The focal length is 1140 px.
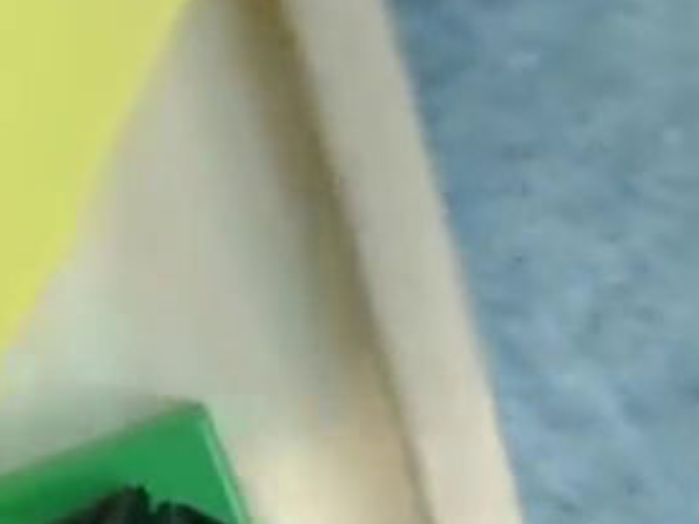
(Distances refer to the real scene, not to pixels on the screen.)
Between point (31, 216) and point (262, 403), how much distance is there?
1.32 inches

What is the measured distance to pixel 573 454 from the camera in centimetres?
13.6

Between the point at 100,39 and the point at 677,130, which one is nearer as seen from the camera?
the point at 100,39

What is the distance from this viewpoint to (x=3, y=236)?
113 millimetres

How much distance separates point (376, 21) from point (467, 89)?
1.6 centimetres

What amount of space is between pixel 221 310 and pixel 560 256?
39 millimetres

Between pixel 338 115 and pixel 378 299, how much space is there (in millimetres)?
20

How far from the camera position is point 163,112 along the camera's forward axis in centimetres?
12.2

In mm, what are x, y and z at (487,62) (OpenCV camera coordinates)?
(15, -22, 130)

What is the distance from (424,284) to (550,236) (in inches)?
0.74

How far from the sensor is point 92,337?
0.123 m

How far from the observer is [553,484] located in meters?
0.136

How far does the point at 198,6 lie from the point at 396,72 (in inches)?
0.87

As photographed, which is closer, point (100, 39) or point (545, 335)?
point (100, 39)

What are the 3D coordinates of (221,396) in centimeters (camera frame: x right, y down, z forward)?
(-1.4, 1.5, 12.7)

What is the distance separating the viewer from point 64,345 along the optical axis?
0.123 metres

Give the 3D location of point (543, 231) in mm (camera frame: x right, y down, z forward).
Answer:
(22, -3, 133)

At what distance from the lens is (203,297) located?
0.125 meters

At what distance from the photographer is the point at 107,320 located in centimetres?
12.4

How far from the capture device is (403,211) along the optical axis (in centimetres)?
12.2

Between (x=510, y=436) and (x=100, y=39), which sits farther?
(x=510, y=436)
